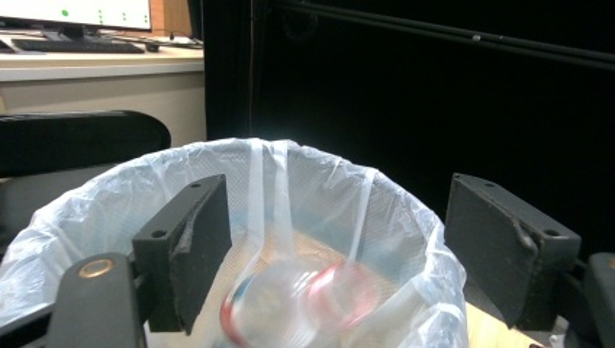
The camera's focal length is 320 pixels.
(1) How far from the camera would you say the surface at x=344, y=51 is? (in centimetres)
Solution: 129.0 centimetres
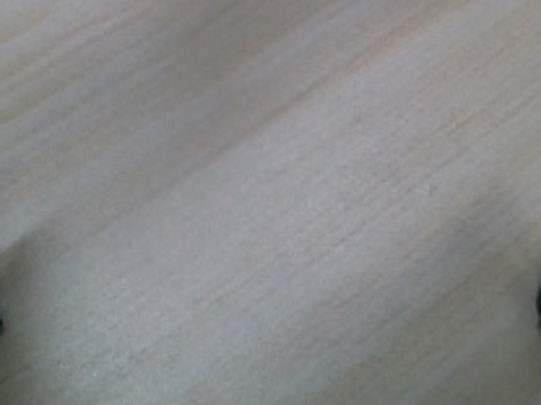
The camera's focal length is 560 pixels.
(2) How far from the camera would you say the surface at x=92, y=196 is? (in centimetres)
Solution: 10.2 centimetres
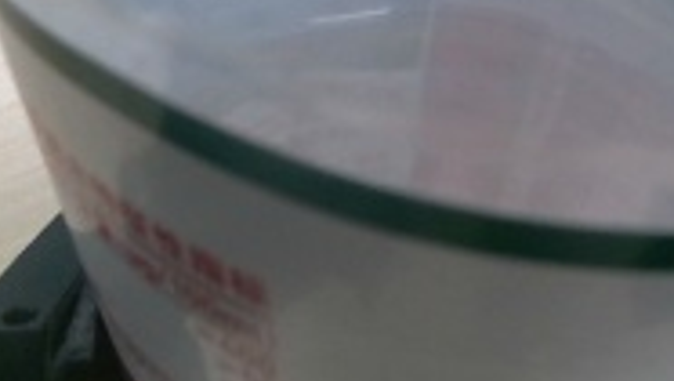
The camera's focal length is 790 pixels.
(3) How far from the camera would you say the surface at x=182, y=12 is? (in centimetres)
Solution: 10.4 centimetres
